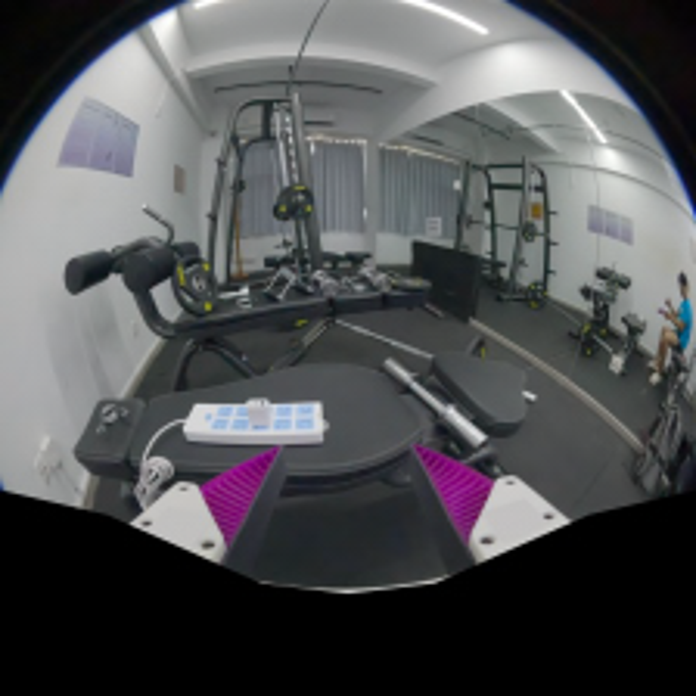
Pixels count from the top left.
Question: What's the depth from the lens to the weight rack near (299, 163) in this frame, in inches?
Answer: 76.2 in

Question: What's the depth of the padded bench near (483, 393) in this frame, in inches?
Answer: 25.9 in

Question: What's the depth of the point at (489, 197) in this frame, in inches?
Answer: 164.5 in

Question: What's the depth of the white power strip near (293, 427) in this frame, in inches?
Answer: 19.8 in

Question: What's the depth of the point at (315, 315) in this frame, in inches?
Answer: 43.8 in

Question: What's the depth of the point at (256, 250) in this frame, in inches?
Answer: 170.6 in

